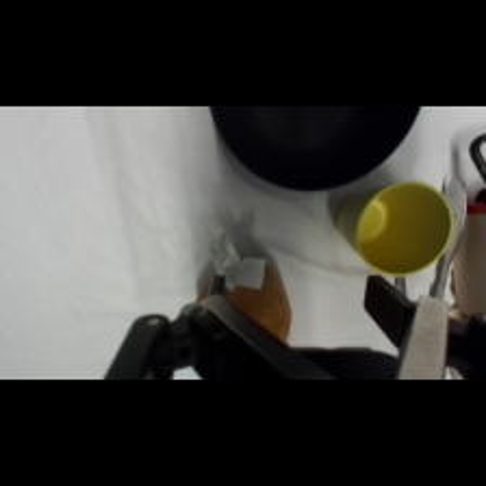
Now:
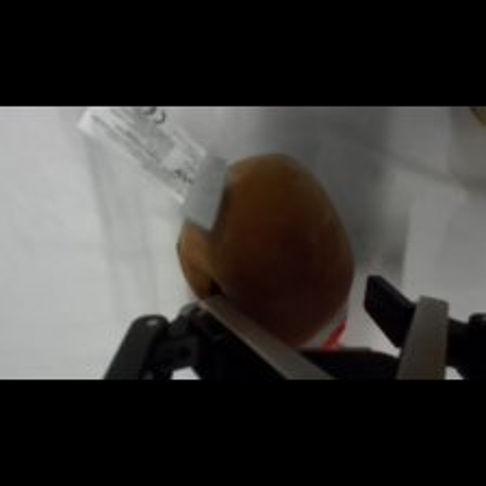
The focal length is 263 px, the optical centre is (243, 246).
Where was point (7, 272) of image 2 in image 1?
[63, 333]
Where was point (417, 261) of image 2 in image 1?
[319, 311]
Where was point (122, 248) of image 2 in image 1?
[141, 314]
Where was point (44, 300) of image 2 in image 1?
[88, 350]
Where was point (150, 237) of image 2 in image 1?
[159, 307]
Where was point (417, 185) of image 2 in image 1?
[313, 271]
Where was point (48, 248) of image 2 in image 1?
[92, 317]
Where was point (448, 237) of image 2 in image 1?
[333, 297]
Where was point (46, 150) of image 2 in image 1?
[92, 260]
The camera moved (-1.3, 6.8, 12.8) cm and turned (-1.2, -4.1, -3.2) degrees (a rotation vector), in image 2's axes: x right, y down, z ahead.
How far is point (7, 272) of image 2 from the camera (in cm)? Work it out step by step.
Same point in image 1: (63, 333)
Lens distortion: small
With the camera's turn undone = (63, 333) rotated by (1.2, 4.1, 3.2) degrees = (86, 314)
Parallax in x = 86 - 7 = 79 px
Pixels from centre = 86 - 243 = -157 px
Depth = (focal length * move right - pixels from centre * move ahead) / parallax = (263 * (-1.3) - (-157) * 12.8) / 79 = (-341.9 - (-2009.6)) / 79 = 1667.7 / 79 = 21.1 cm
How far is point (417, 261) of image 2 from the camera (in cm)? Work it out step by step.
Same point in image 1: (319, 311)
Lens distortion: small
With the camera's turn undone = (319, 311) rotated by (1.2, 4.1, 3.2) degrees = (336, 311)
Parallax in x = 336 - 417 = -81 px
Pixels from centre = 336 - 243 = 93 px
Depth = (focal length * move right - pixels from centre * move ahead) / parallax = (263 * (-1.3) - 93 * 12.8) / (-81) = (-341.9 - 1190.4) / (-81) = -1532.3 / (-81) = 18.9 cm
